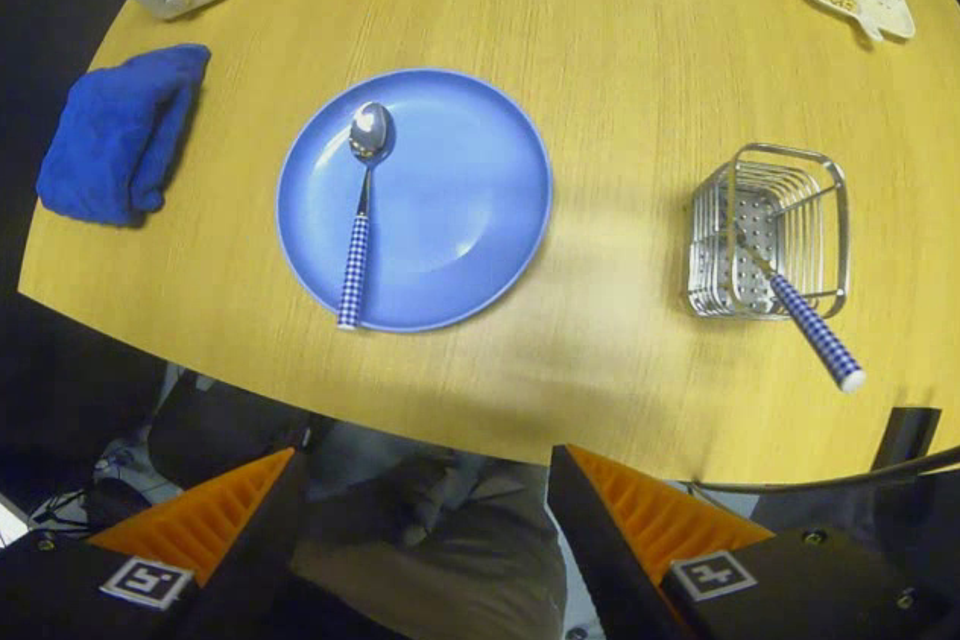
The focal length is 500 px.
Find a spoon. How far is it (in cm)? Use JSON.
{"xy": [360, 210], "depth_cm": 35.5}
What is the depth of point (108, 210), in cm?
38.6
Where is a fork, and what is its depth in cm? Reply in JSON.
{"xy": [804, 323], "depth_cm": 20.0}
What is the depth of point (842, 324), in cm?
27.8
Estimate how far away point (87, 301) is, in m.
0.431
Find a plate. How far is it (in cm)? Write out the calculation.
Pixel: (465, 204)
Endpoints: (275, 200), (552, 200)
Size in the image = 552 - 275 = 277 px
Actual size ≈ 20.3 cm
Distance = focal length * actual size / size in the image = 500 * 20.3 / 277 = 36.6 cm
